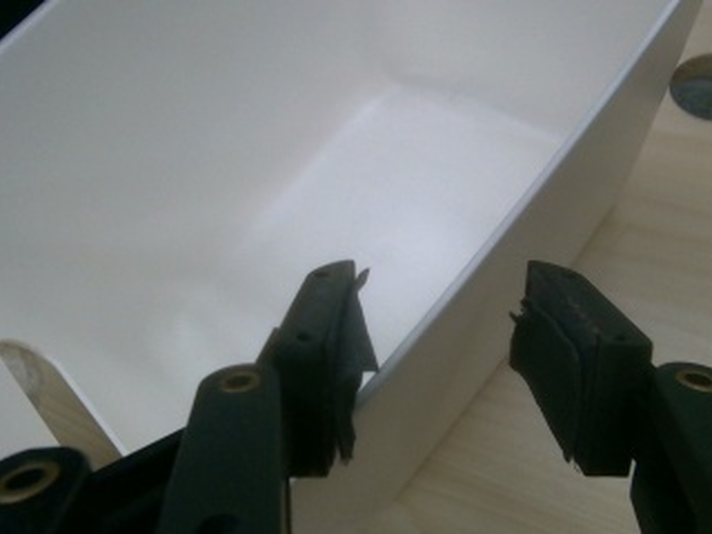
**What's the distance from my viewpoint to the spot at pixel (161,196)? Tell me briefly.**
Its depth is about 0.267 metres.

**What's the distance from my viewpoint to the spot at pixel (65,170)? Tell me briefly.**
Its depth is about 0.239 metres.

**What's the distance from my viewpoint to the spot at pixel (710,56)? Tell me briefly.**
Its depth is about 0.257 metres.

